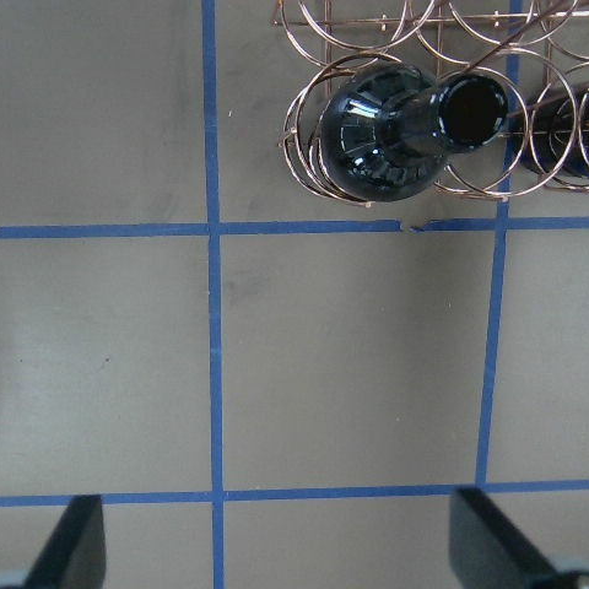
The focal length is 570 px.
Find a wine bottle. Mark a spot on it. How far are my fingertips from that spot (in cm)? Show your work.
Where the fingertips would meet: at (273, 504), depth ≈ 16.0 cm
Wine bottle: at (393, 125), depth ≈ 25.8 cm
Forward = object depth - fingertip depth = 25.8 - 16.0 = 9.8 cm
Right of the fingertips ≈ 6.1 cm
Down from the fingertips ≈ -13.5 cm
Total distance = √(forward² + right² + down²) = √(9.8² + 6.1² + (-13.5)²) = 17.8 cm
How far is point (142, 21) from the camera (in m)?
0.431
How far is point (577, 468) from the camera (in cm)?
51.3
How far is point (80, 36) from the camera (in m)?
0.432
